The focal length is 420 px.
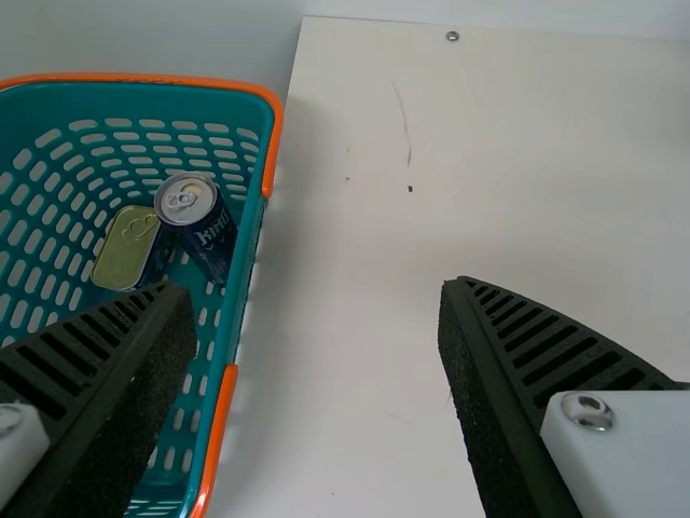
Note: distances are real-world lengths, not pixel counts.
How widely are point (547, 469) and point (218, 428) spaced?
0.708ft

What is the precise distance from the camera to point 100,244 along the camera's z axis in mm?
489

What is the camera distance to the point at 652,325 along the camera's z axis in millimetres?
331

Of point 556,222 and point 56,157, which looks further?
point 56,157

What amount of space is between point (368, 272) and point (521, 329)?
260 millimetres

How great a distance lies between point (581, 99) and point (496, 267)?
8.56 inches

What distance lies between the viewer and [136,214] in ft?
1.553

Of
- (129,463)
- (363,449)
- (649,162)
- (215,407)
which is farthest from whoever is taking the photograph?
(649,162)

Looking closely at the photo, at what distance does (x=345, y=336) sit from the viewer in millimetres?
329

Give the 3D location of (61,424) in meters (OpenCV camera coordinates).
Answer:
(-0.047, 0.029, 0.069)

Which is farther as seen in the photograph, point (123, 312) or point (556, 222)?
point (556, 222)

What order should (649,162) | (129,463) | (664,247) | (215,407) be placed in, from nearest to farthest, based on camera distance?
(129,463)
(215,407)
(664,247)
(649,162)

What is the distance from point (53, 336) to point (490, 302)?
0.322 ft

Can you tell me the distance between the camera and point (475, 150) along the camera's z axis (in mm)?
401

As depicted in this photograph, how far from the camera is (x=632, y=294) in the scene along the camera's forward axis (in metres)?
0.342

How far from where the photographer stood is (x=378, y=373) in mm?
317

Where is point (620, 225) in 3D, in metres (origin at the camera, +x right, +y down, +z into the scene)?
(0.244, -0.024, 0.369)

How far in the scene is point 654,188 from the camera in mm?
384

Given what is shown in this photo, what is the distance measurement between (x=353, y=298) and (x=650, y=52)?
0.429m

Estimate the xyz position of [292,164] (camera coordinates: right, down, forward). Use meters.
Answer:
(-0.049, -0.082, 0.396)

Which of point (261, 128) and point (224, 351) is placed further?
point (261, 128)

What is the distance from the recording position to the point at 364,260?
35.5 cm

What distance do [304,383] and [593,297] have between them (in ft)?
0.797
